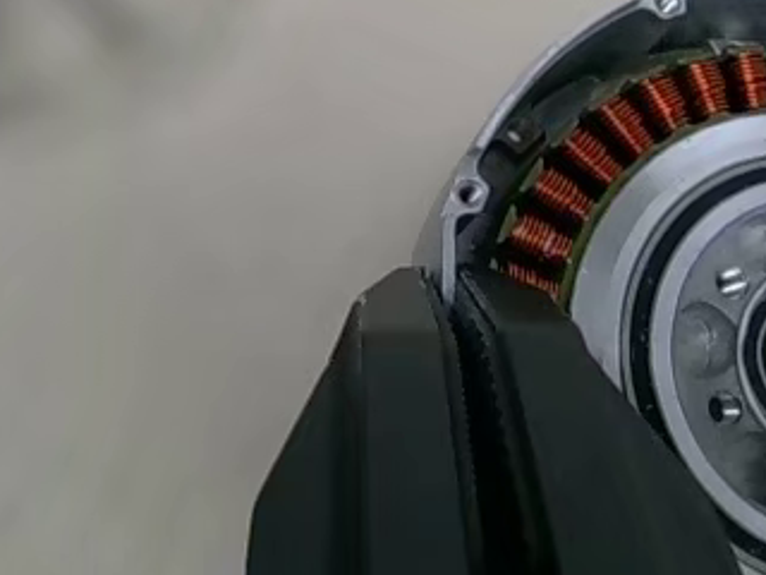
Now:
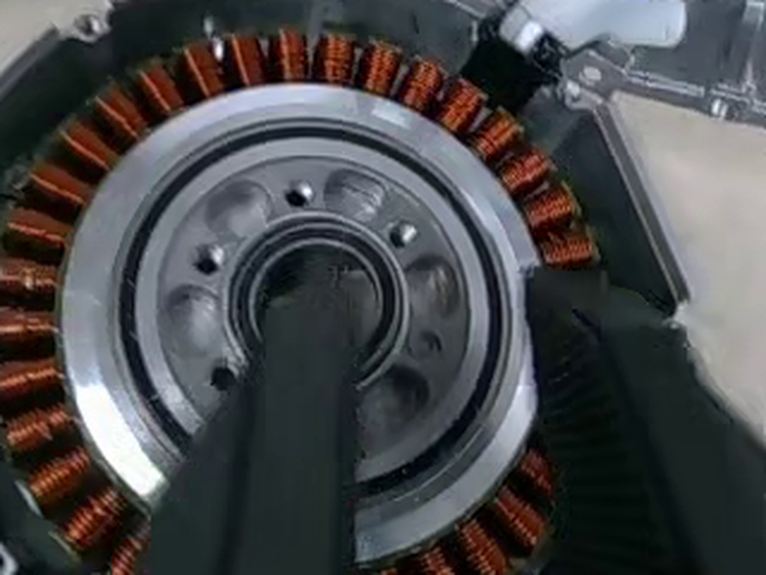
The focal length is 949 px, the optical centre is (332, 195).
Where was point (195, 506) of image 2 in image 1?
on the gripper
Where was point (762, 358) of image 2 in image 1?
out of view
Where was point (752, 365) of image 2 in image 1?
out of view
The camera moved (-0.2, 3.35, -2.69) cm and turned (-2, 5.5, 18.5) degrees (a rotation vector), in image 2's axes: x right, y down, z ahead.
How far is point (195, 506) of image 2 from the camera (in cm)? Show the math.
In image 1: it moves with the camera, so can't triangulate
Depth: about 6.5 cm
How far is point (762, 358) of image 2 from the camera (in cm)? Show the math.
In image 1: out of view, so can't triangulate
Depth: about 14.2 cm
